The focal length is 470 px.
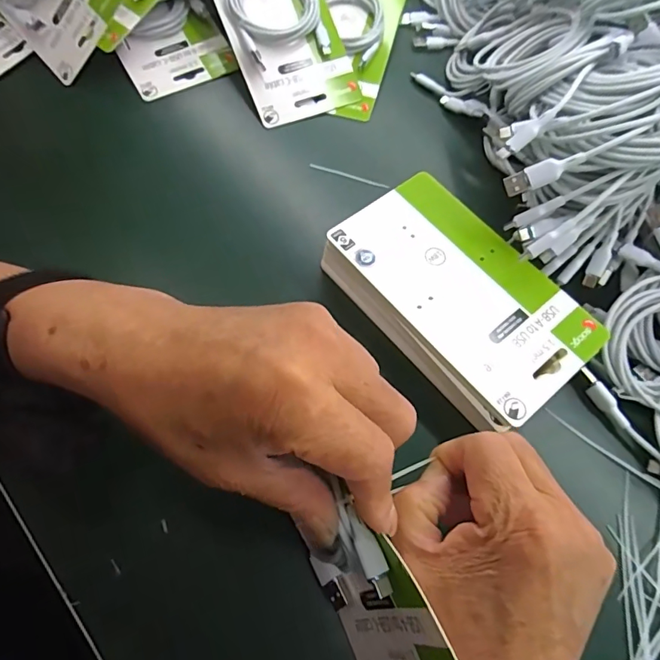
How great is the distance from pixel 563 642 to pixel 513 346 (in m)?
0.164

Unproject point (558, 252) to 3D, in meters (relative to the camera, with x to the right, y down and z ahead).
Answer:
(0.157, -0.053, 0.319)

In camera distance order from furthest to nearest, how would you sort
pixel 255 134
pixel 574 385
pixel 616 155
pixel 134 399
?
pixel 255 134 → pixel 574 385 → pixel 616 155 → pixel 134 399

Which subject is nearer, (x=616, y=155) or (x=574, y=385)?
(x=616, y=155)

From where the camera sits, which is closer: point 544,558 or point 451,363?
point 544,558

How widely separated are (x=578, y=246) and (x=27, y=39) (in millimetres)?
522

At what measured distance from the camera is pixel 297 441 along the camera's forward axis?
16.0cm

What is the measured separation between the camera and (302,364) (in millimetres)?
159

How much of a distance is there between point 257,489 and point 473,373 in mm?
163

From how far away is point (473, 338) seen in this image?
0.997ft

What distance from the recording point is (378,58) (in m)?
0.452

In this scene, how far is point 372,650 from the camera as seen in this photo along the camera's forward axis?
24.3 centimetres

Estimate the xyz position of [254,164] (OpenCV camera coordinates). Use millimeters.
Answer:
(-112, -248, 698)

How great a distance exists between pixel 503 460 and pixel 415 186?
223 mm

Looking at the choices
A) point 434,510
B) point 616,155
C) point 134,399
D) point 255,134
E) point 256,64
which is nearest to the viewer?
point 134,399

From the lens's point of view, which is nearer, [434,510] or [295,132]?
[434,510]

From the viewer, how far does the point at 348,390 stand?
0.175 metres

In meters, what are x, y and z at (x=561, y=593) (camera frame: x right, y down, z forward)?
(0.092, 0.105, 0.185)

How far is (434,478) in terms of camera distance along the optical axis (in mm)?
238

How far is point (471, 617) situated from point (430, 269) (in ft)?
0.688

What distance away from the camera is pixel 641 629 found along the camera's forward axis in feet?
0.877

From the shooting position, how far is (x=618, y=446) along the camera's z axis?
31.5 cm

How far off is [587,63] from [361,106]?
19.9 cm
